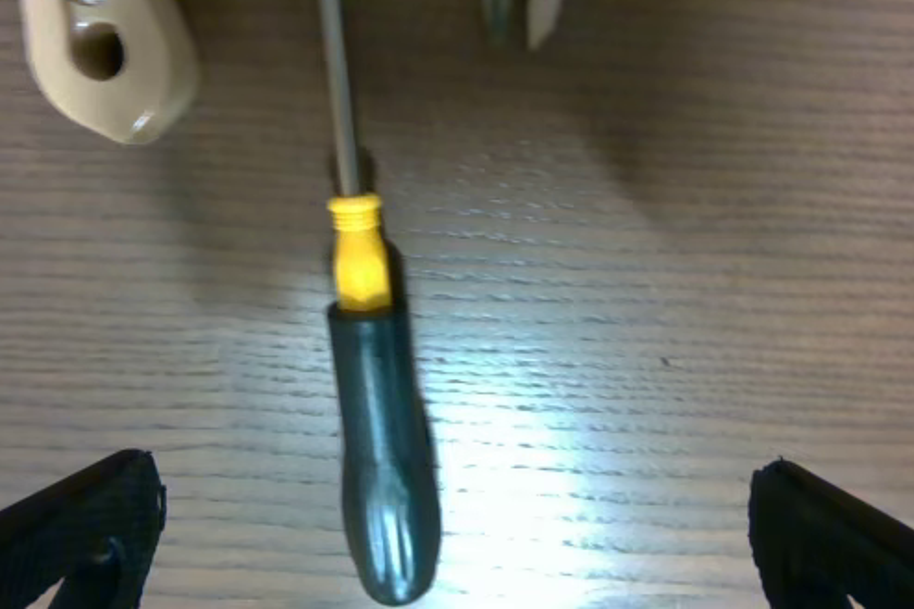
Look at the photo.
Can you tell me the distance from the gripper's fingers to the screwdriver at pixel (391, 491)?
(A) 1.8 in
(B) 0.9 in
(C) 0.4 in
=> A
